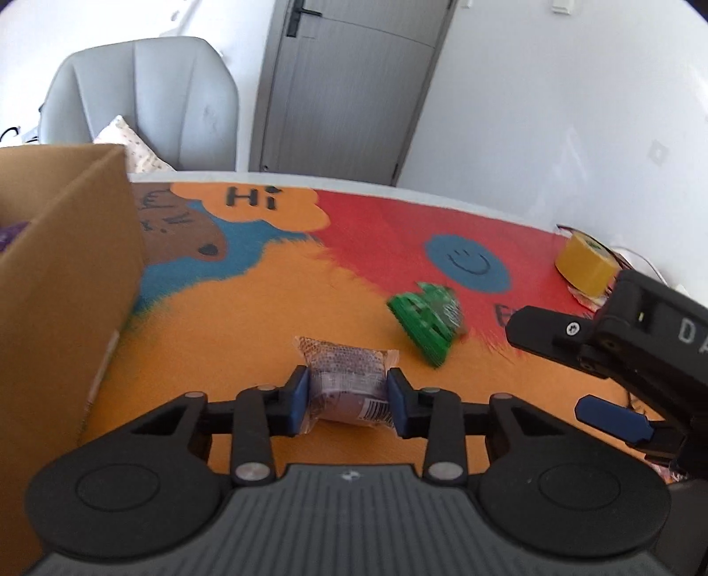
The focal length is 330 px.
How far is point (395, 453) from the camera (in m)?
0.15
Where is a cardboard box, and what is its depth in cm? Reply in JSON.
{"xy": [66, 275], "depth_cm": 8.8}
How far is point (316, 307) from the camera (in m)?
0.21
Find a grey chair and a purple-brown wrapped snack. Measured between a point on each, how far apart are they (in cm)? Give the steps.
Grey chair: pixel (146, 97), depth ≈ 51.9 cm
Purple-brown wrapped snack: pixel (345, 380), depth ≈ 13.7 cm
Gap across the image ≈ 64.3 cm
Depth gap = 51.9 - 13.7 = 38.2 cm
Straight-line distance = √(gap across the image² + depth gap²) = √(64.3² + 38.2²) = 74.8 cm
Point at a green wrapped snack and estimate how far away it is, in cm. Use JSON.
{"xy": [427, 321], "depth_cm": 18.8}
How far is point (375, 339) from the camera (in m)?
0.20
